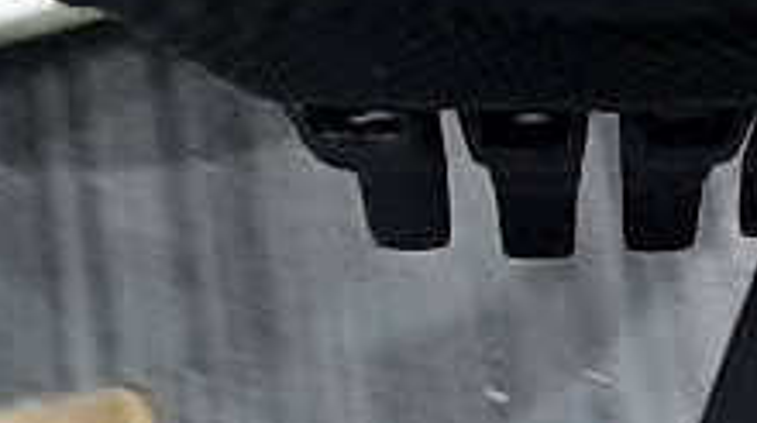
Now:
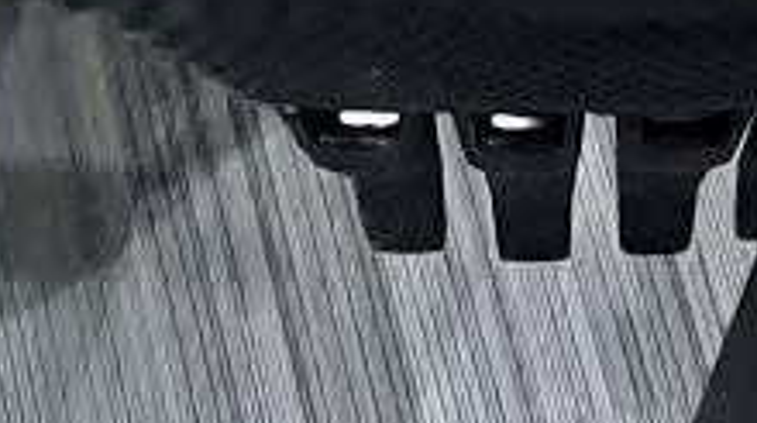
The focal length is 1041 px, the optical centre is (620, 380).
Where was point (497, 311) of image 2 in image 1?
out of view
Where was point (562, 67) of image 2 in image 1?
on the gripper
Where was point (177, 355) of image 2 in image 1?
hidden
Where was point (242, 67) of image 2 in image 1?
on the gripper
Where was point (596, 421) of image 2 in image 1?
out of view
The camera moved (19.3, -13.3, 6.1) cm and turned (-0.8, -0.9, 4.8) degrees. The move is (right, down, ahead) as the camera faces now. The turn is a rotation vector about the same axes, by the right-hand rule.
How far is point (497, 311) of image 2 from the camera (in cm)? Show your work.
In image 1: out of view, so can't triangulate
Depth ~ 64.7 cm
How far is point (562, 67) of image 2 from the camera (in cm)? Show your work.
In image 1: it moves with the camera, so can't triangulate
Depth ~ 7.3 cm
